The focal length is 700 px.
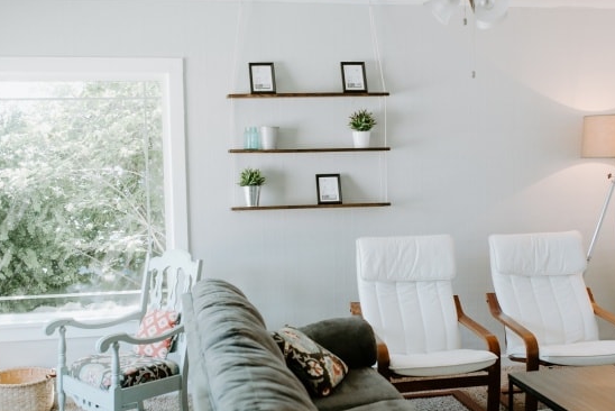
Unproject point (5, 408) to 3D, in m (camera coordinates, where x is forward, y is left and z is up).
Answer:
(3.83, 1.66, -1.11)

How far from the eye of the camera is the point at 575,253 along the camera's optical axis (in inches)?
171

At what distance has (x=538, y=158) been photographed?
4810 mm

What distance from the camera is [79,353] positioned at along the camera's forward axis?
14.1 feet

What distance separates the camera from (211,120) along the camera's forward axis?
14.5ft

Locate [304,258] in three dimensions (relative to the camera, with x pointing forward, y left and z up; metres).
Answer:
(4.54, 0.02, -0.35)

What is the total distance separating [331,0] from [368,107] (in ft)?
2.35

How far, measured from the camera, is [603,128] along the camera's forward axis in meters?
4.41

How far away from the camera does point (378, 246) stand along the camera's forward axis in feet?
13.7

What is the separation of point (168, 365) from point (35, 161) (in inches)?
66.0

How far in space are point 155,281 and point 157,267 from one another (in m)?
0.19

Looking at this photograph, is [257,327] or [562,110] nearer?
[257,327]

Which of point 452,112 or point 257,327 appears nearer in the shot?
point 257,327

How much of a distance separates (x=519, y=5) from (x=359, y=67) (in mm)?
1200

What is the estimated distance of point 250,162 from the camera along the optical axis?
4453 mm

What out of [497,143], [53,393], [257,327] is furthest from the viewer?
[497,143]

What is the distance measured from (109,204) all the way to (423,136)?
2100 millimetres

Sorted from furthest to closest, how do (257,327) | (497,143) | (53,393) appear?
(497,143), (53,393), (257,327)

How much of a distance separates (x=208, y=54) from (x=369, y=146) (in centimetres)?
118

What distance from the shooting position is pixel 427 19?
4.63 meters

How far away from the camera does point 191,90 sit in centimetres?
438

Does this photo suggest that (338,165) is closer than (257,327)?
No

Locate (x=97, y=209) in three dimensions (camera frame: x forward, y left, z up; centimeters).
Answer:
(447, 134, -3)
